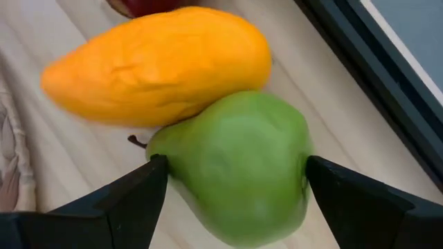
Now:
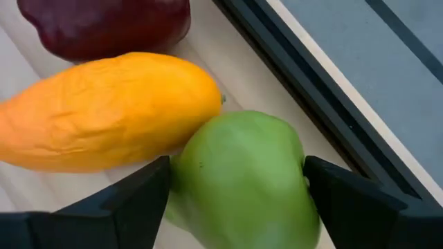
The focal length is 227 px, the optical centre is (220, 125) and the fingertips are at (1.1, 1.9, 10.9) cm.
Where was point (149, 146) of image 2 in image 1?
[203, 103]
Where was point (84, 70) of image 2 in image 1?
[143, 23]
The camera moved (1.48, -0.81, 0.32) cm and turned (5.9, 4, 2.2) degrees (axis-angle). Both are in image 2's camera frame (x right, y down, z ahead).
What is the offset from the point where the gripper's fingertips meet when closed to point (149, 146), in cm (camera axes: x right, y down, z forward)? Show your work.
Match in image 1: (203, 103)
Lens distortion: small
Corrected for the turn = (203, 103) rotated by (-5.9, -4, -2.2) degrees = (187, 127)
Shift in x = 187 − 149 = 38 px
Pixels from centre = 187 − 220 = -33 px
Depth = (focal length × move right − pixels from centre × move ahead) / shift = (227 × 1.48 − (-33) × 0.32) / 38 = (335.96 − (-10.56)) / 38 = 346.52 / 38 = 9.1 cm
Right of the camera = (x − centre x) × depth / focal length = (149 − 220) × 9.1 / 227 = -2.8 cm
Down from the camera = (y − centre y) × depth / focal length = (146 − 125) × 9.1 / 227 = 0.8 cm
From the fingertips = (right, down, depth) − fingertips = (-2.8, 0.8, 9.1) − (1.1, 1.9, 10.9) = (-3.9, -1.1, -1.8) cm
Between the fingers? maybe
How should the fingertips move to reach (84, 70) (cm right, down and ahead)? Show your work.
Match in image 1: (143, 23)
Lens distortion: small
Corrected for the turn = (143, 23) rotated by (-5.9, -4, -2.2) degrees = (125, 51)
Shift in x = 125 − 84 = 41 px
Pixels from centre = 125 − 220 = -95 px
Depth = (focal length × move right − pixels from centre × move ahead) / shift = (227 × 1.48 − (-95) × 0.32) / 41 = (335.96 − (-30.4)) / 41 = 366.36 / 41 = 8.9 cm
Right of the camera = (x − centre x) × depth / focal length = (84 − 220) × 8.9 / 227 = -5.3 cm
Down from the camera = (y − centre y) × depth / focal length = (70 − 125) × 8.9 / 227 = -2.2 cm
From the fingertips = (right, down, depth) − fingertips = (-5.3, -2.2, 8.9) − (1.1, 1.9, 10.9) = (-6.4, -4.1, -2.0) cm
Between the fingers? no
